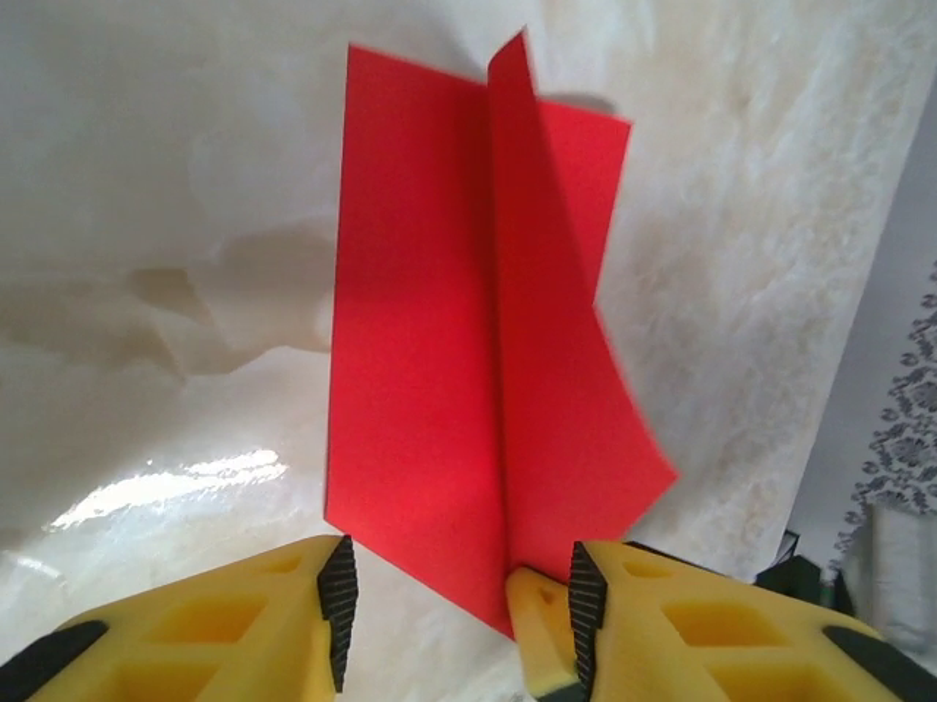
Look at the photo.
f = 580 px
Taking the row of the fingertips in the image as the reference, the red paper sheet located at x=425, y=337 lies above it.
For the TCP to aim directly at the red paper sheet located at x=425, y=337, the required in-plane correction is 9 millimetres to the left and 14 millimetres up.
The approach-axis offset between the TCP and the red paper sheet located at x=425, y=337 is 60 millimetres.
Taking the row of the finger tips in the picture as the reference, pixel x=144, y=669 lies below it.
